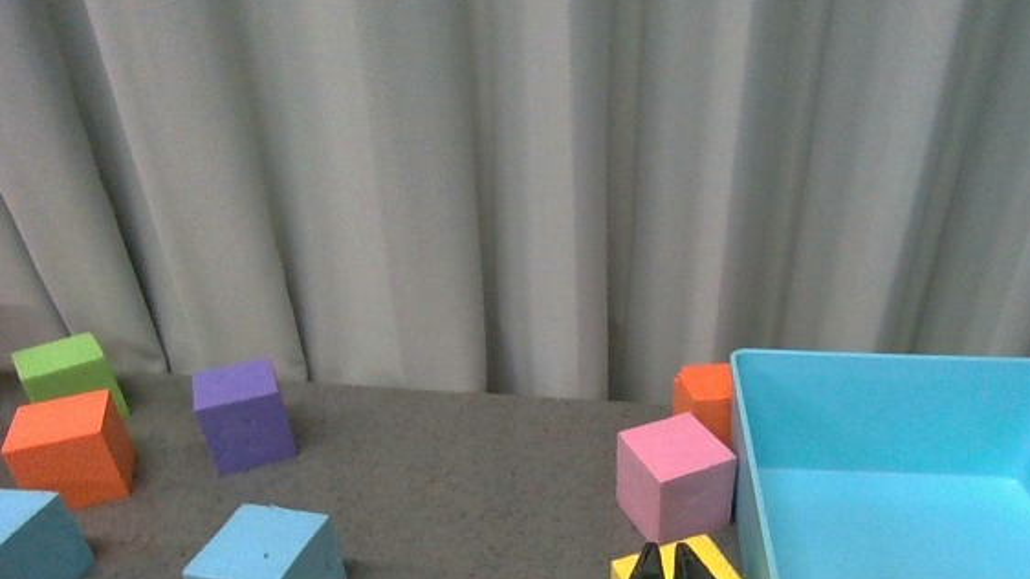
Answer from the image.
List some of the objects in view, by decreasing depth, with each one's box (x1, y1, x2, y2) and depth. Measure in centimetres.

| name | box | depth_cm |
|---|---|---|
| green block | [13, 333, 128, 416] | 59.1 |
| purple block | [192, 359, 297, 475] | 55.0 |
| orange cube | [673, 363, 733, 449] | 54.8 |
| orange cube | [2, 390, 136, 509] | 51.1 |
| pink cube | [618, 412, 737, 544] | 46.0 |

